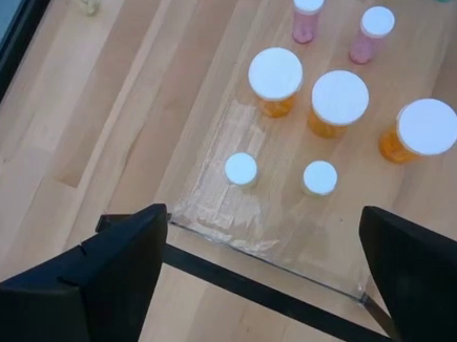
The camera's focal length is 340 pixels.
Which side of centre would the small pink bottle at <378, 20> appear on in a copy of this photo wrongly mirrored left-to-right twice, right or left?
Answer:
Right.
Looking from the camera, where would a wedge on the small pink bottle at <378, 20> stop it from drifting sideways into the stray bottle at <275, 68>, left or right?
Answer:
Left.
